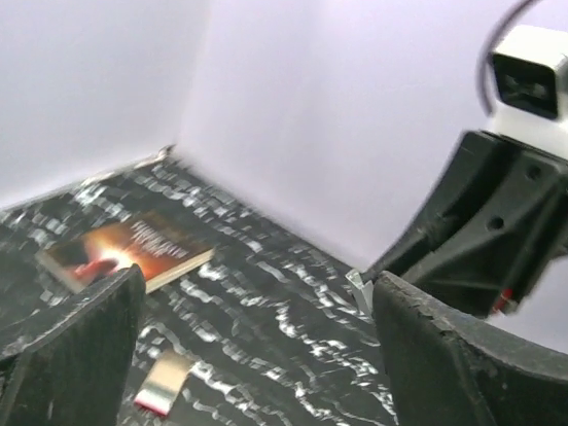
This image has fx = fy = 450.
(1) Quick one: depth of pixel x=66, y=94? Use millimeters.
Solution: Approx. 676 millimeters
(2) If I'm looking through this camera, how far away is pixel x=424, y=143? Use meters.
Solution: Approx. 0.769 meters
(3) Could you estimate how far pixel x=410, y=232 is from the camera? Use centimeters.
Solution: Approx. 26.4 centimeters
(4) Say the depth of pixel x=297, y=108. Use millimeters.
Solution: Approx. 854 millimeters
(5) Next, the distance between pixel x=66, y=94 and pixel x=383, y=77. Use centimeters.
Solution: Approx. 51.5 centimeters
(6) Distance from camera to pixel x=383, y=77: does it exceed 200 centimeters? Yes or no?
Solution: No
